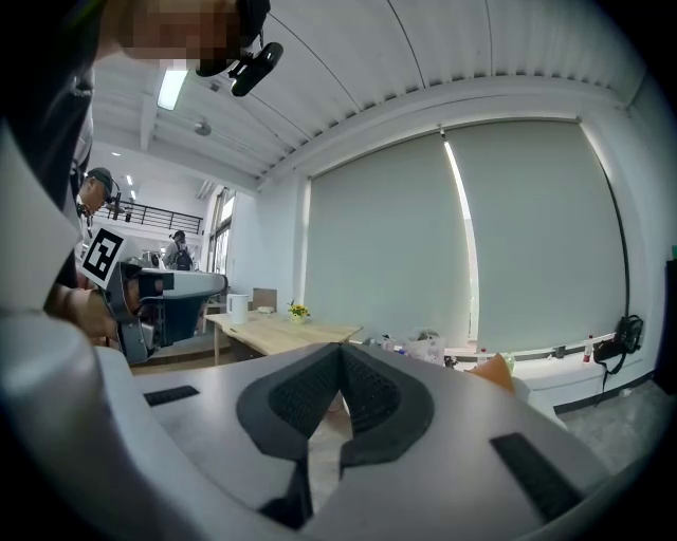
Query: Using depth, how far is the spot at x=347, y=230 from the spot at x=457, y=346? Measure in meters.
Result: 1.49 m
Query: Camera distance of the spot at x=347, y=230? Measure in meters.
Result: 1.69 m
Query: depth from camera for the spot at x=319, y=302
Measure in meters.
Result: 1.83 m
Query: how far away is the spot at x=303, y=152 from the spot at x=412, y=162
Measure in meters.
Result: 1.38 m
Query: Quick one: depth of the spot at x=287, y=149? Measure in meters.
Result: 1.92 m
